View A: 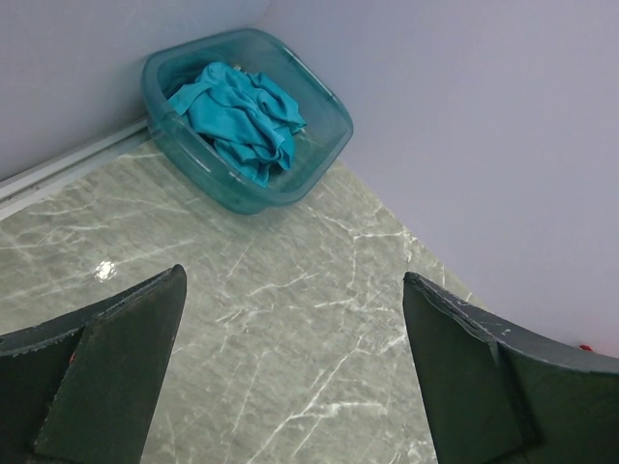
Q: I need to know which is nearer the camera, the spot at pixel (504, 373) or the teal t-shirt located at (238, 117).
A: spot at pixel (504, 373)
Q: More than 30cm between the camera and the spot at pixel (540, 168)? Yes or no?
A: Yes
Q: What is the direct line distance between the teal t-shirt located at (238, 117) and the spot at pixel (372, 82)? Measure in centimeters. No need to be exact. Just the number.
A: 26
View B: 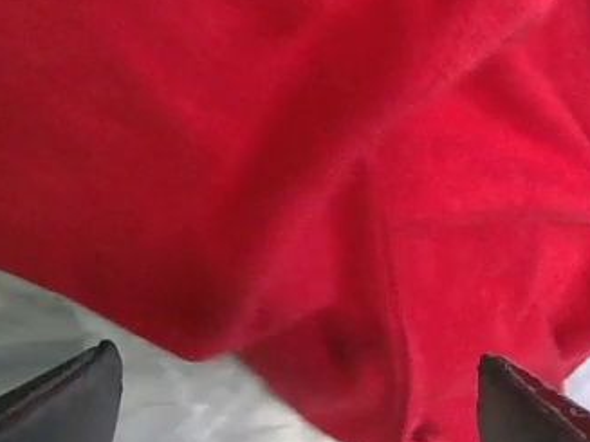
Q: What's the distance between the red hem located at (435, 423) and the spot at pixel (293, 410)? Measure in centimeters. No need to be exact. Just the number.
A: 7
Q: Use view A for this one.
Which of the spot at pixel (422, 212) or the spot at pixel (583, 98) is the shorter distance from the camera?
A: spot at pixel (583, 98)
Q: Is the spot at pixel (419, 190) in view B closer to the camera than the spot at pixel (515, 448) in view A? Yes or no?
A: No
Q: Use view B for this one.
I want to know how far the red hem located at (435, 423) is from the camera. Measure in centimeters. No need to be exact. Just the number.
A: 26
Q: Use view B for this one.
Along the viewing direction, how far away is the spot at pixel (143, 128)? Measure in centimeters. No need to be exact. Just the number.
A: 14
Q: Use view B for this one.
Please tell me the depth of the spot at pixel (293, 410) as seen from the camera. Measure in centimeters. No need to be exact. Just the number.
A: 22
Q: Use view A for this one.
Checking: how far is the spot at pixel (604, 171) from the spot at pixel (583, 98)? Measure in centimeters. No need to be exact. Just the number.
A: 13
